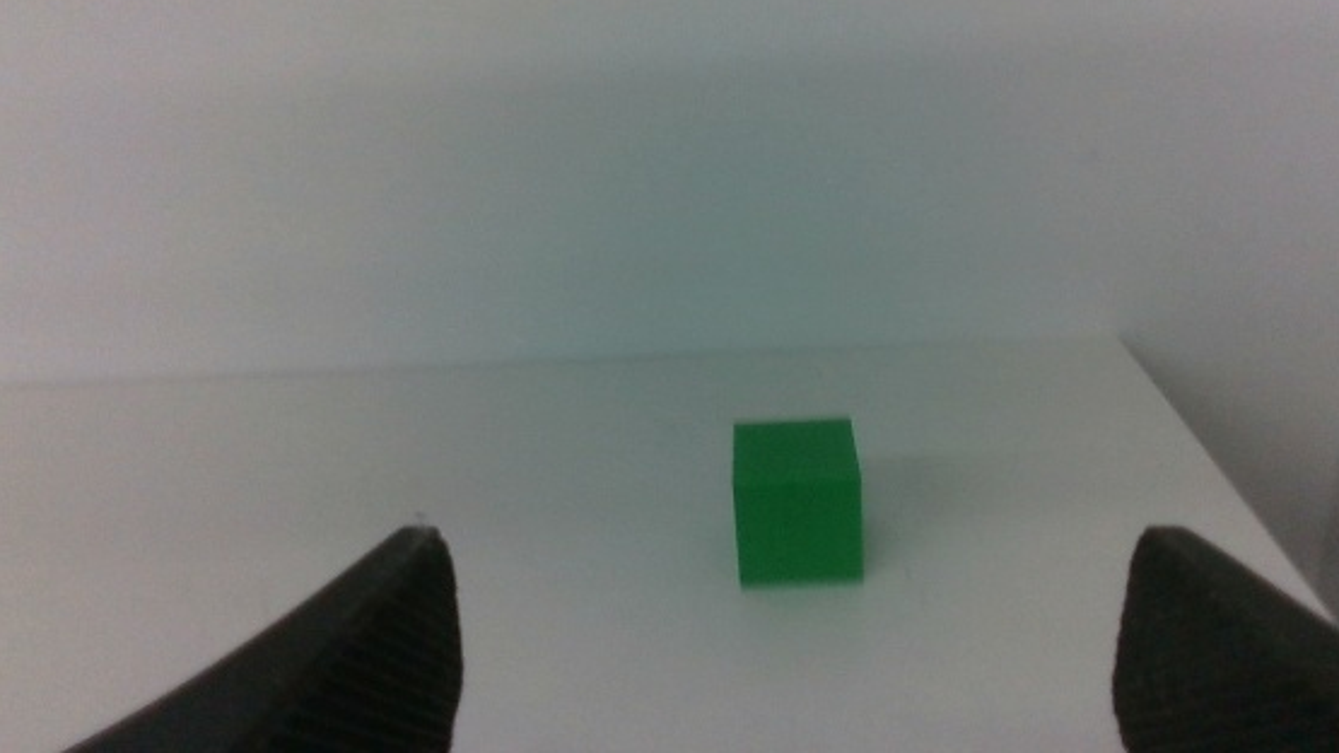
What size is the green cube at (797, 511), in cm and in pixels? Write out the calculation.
Physical span ≈ 6.3 cm
Opposite edges: (794, 423), (801, 580)
Apparent span = √((801 − 794)² + (580 − 423)²) = 157 px
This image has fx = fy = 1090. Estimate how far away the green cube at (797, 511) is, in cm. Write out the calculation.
Distance from the camera = focal length × physical span ÷ apparent span = 1090 × 6.3 ÷ 157 = 43.7 cm
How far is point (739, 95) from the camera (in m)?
0.592
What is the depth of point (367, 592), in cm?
9.7
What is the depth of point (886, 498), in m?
0.493
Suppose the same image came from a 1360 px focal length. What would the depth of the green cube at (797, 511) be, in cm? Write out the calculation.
Distance from the camera = focal length × physical span ÷ apparent span = 1360 × 6.3 ÷ 157 = 54.6 cm
